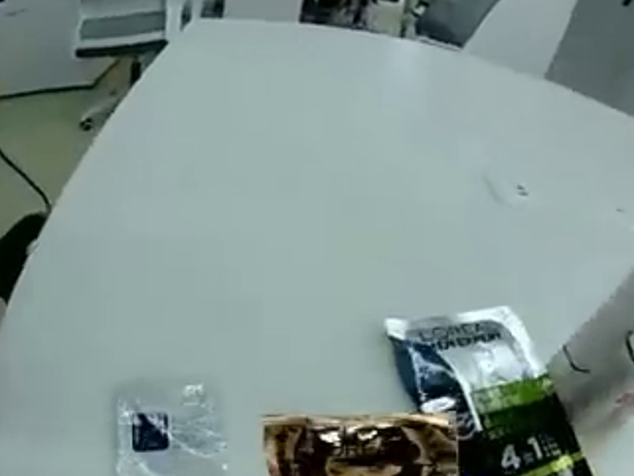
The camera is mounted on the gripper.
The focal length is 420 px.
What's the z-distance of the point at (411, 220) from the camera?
approximately 36.7 centimetres
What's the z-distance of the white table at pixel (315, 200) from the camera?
approximately 36.7 centimetres
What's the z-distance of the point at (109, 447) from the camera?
approximately 18.9 centimetres
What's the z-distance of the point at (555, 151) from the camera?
approximately 56.3 centimetres
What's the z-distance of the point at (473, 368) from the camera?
approximately 25.3 centimetres
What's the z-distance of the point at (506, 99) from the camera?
approximately 67.9 centimetres
